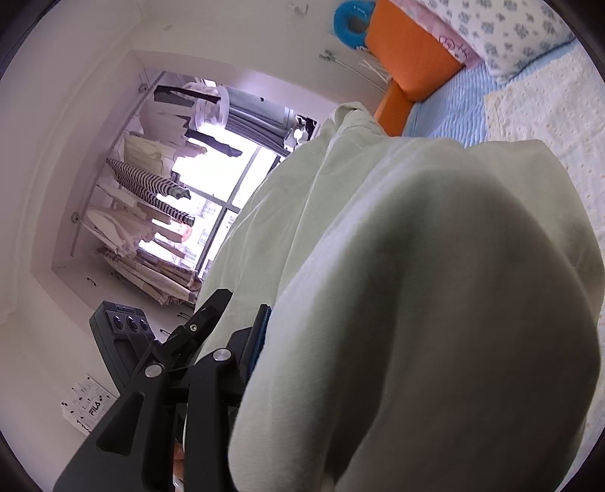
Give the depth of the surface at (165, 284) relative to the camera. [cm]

181.9 cm or so.

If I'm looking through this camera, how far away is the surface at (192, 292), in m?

I'd say 1.929 m.

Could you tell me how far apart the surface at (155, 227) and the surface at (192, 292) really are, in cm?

It's about 69.3 cm.

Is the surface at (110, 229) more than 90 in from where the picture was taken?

No.

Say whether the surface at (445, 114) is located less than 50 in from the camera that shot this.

Yes.

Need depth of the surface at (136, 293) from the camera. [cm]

About 178.6 cm.

